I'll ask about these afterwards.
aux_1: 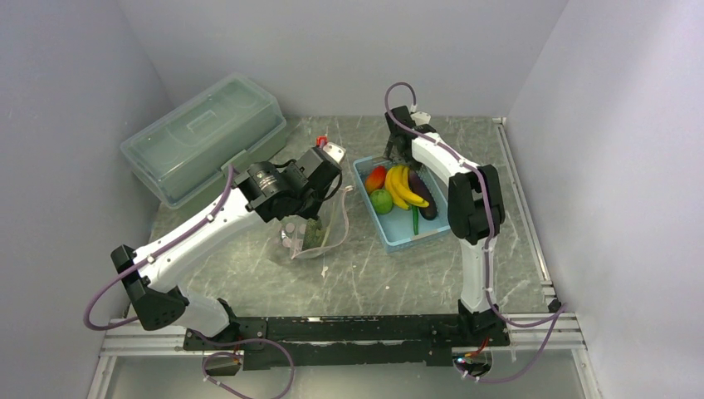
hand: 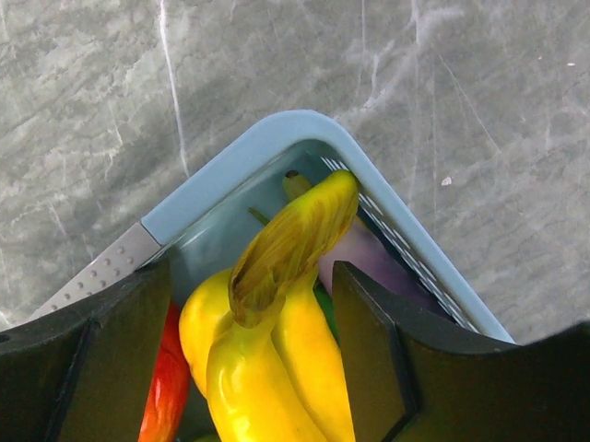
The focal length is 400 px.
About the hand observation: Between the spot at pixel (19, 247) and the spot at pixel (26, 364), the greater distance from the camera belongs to the spot at pixel (19, 247).
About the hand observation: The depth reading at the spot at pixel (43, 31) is 0.183 metres.
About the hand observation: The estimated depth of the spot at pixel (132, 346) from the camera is 0.103 metres.
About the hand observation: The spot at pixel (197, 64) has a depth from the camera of 0.189 metres.
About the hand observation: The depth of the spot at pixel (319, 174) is 0.197 metres.
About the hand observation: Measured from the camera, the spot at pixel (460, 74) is 0.193 metres away.
